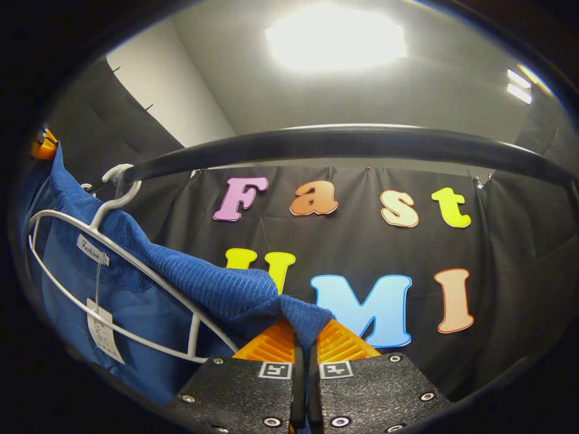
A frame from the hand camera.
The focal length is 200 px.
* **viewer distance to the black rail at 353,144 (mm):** 76
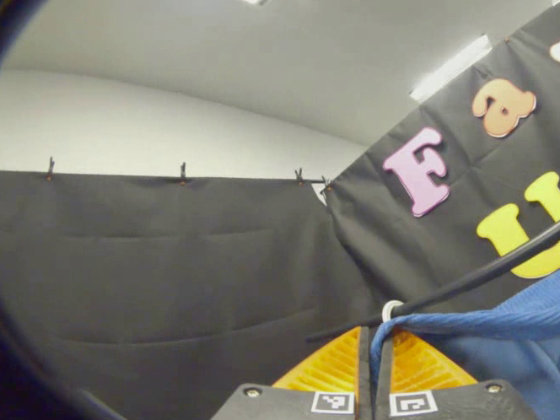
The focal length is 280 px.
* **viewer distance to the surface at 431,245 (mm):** 831
